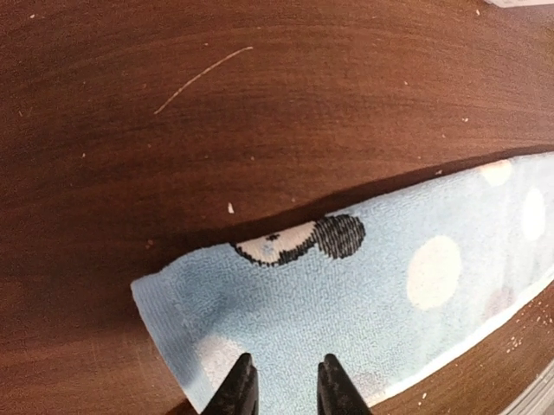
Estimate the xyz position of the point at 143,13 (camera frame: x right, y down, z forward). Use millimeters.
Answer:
(-68, -98, 106)

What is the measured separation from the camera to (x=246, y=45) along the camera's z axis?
121 millimetres

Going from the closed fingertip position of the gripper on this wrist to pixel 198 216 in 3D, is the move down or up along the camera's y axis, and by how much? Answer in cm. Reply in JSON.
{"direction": "up", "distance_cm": 5.3}

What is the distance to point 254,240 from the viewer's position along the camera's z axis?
0.403 ft

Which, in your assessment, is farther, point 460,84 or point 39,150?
point 460,84

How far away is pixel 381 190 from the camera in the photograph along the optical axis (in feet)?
0.48

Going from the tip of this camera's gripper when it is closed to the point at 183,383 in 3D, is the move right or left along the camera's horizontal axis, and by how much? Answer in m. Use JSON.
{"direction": "left", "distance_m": 0.047}

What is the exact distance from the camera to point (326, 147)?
0.445 feet

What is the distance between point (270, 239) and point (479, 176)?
0.14 m

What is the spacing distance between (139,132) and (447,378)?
0.840 ft

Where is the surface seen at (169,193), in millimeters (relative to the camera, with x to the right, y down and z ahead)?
(-49, -10, 118)

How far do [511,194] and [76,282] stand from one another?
0.901 ft

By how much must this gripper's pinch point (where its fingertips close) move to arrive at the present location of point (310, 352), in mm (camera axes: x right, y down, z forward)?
(12, 14, 39)

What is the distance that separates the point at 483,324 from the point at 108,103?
0.27m

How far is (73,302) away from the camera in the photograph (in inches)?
4.24

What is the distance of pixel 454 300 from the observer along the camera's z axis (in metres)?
0.16

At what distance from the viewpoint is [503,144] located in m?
0.17

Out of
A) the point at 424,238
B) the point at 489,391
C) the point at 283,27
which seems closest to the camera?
the point at 283,27

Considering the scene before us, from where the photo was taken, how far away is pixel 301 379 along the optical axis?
13.2 cm

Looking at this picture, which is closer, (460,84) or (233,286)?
(233,286)

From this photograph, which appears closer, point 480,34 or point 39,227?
point 39,227

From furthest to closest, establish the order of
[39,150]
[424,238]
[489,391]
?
[489,391] > [424,238] > [39,150]

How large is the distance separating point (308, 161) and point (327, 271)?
2.02 inches

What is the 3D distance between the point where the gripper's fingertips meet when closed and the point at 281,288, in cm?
3.7

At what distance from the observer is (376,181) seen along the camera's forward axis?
0.14 metres

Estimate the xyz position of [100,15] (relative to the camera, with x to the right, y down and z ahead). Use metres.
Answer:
(-0.090, -0.098, 0.100)

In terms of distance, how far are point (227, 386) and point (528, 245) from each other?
250 millimetres
